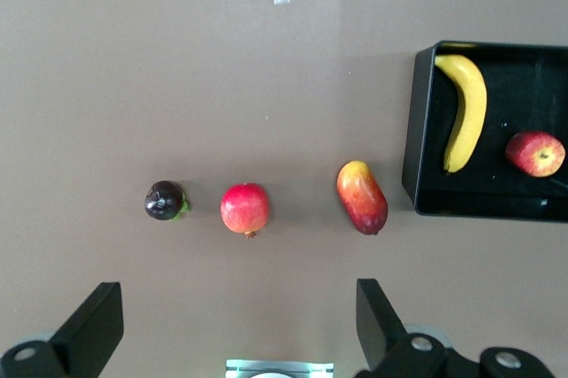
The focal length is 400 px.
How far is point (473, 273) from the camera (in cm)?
67.1
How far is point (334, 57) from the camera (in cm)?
61.5
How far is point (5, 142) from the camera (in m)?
0.664
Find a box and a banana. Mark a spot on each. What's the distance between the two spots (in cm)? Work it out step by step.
Box: at (537, 84), depth ~ 61.0 cm
Banana: at (458, 68), depth ~ 57.9 cm
Offset across the image ~ 14.0 cm
Depth offset = 61.0 - 57.9 = 3.1 cm
Total distance = sqrt(offset across the image**2 + depth offset**2) = sqrt(14.0**2 + 3.1**2) = 14.3 cm
